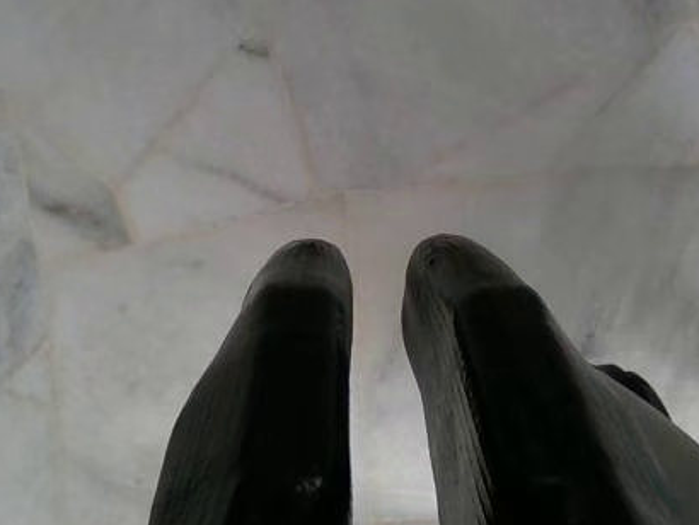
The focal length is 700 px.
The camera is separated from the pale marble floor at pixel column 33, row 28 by 723 mm.
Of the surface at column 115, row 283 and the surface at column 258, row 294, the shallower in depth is the surface at column 258, row 294.
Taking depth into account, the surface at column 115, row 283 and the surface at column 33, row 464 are 220 mm apart.
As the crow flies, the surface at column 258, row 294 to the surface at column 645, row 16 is 686 mm.
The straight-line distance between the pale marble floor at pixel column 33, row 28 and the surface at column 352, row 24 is 349 mm.
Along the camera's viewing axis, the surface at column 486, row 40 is 671 mm out.
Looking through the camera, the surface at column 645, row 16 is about 657 mm away.
